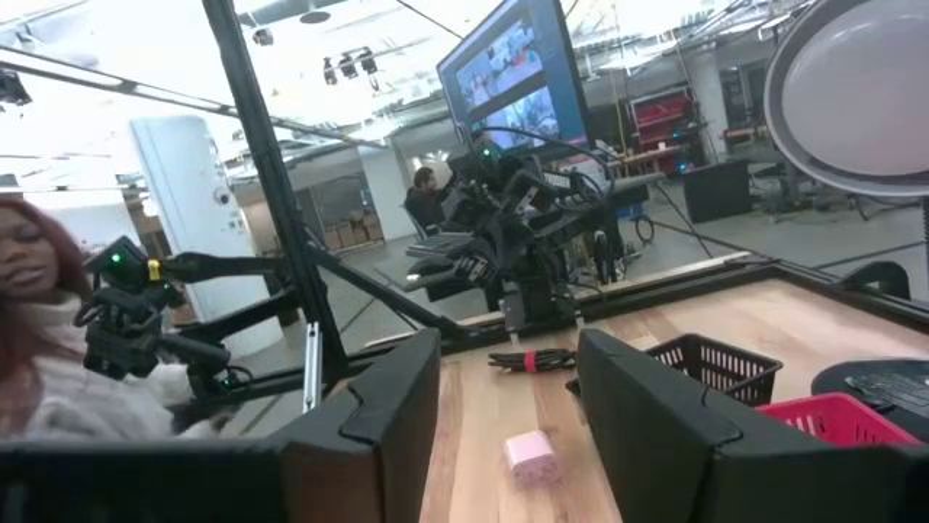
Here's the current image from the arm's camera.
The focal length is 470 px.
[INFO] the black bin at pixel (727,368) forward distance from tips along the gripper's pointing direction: 291 mm
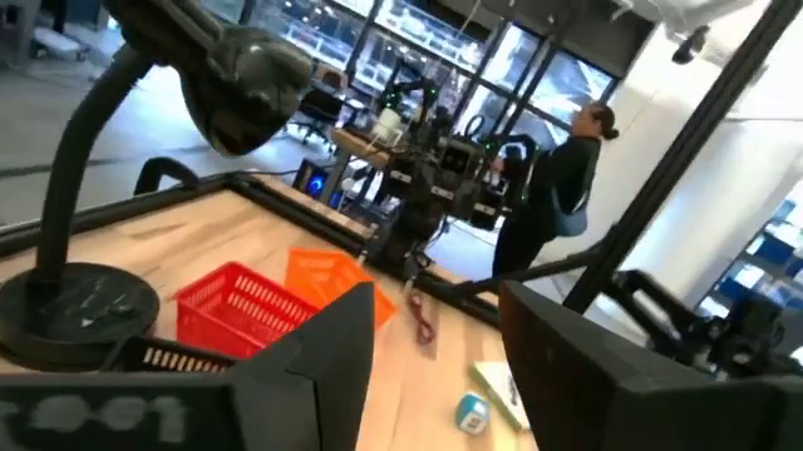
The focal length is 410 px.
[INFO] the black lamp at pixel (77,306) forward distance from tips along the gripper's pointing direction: 218 mm
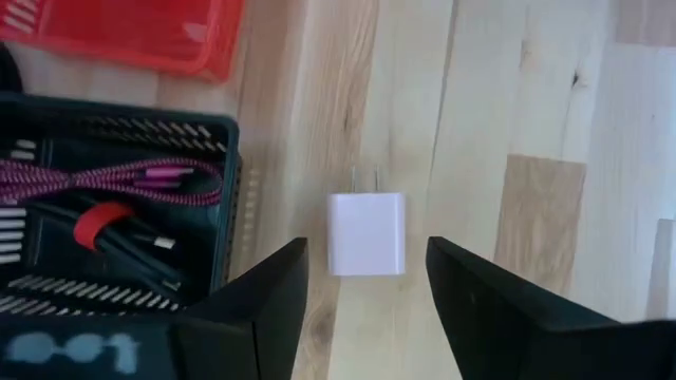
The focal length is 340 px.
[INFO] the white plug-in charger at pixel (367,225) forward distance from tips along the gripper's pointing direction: 63 mm
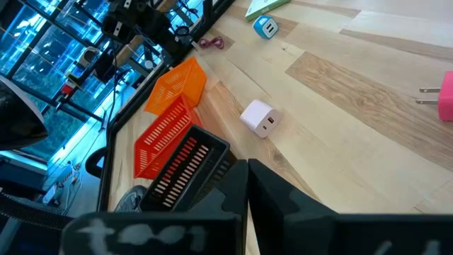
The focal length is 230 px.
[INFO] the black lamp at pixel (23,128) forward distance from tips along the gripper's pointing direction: 200 mm
